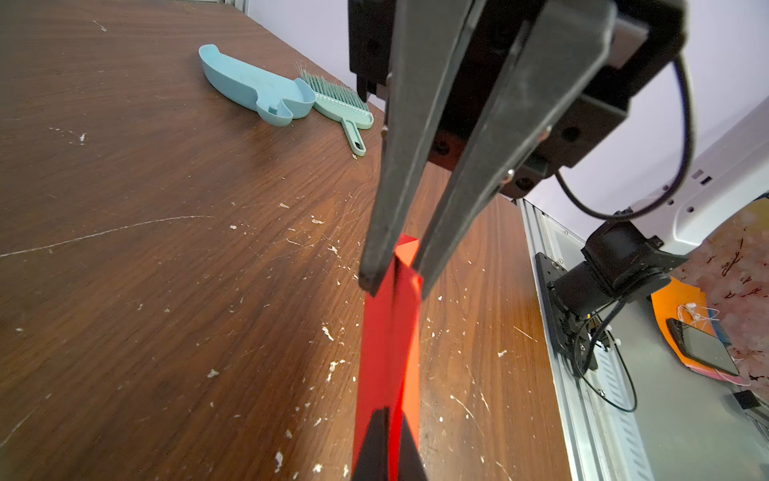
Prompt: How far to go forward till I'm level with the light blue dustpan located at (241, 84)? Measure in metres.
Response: About 0.307 metres along the axis.

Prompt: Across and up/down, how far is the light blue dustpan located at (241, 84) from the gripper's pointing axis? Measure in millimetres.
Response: The alignment correction needed for the light blue dustpan located at (241, 84) in the gripper frame is 168 millimetres left and 119 millimetres up.

